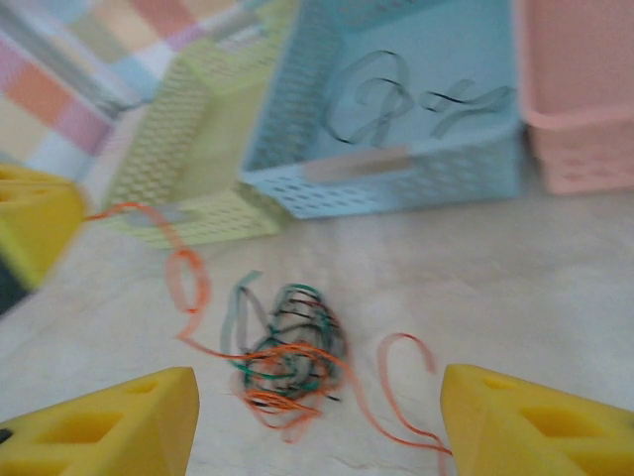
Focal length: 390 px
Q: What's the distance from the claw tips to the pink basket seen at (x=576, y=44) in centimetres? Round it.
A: Measured from the fingertips, the pink basket seen at (x=576, y=44) is 36 cm away.
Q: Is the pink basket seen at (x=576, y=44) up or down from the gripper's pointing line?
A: To aim directly at the pink basket seen at (x=576, y=44), the end effector must shift, in its own frame, up.
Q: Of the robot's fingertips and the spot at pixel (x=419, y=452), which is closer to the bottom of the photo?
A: The spot at pixel (x=419, y=452) is nearer the bottom of the photo than the robot's fingertips.
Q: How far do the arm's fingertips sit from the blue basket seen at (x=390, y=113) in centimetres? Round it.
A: From the end effector fingertips to the blue basket seen at (x=390, y=113) it is 34 cm.
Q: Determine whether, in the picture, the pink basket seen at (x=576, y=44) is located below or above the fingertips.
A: In the picture, the pink basket seen at (x=576, y=44) is above the fingertips.
